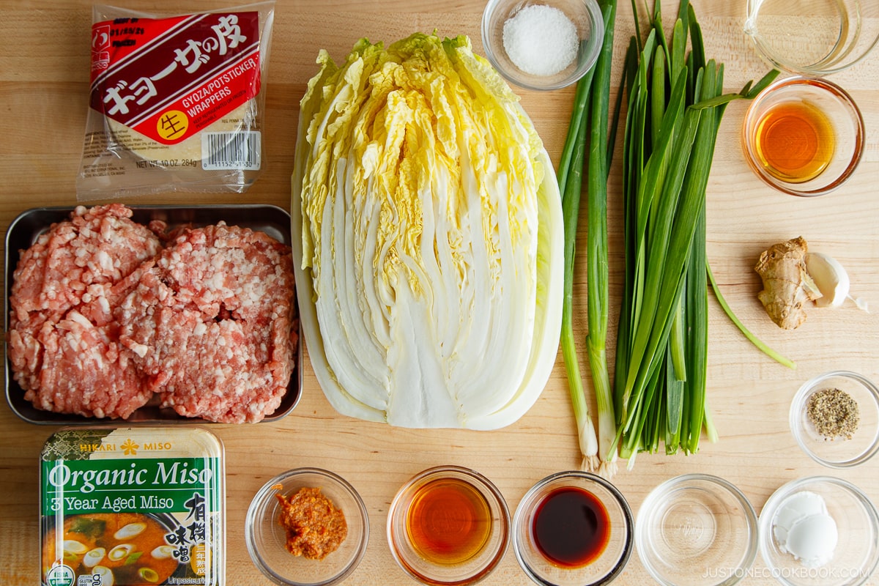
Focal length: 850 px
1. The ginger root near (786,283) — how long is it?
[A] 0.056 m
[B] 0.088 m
[A]
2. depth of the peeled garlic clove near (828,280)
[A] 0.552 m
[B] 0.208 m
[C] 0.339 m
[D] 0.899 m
[A]
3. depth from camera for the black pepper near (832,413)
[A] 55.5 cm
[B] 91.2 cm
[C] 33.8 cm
[A]
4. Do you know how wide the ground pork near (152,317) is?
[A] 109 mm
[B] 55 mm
[A]
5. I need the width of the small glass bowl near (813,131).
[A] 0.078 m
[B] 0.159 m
[A]
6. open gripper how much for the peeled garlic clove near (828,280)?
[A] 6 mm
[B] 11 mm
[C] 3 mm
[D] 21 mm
[D]
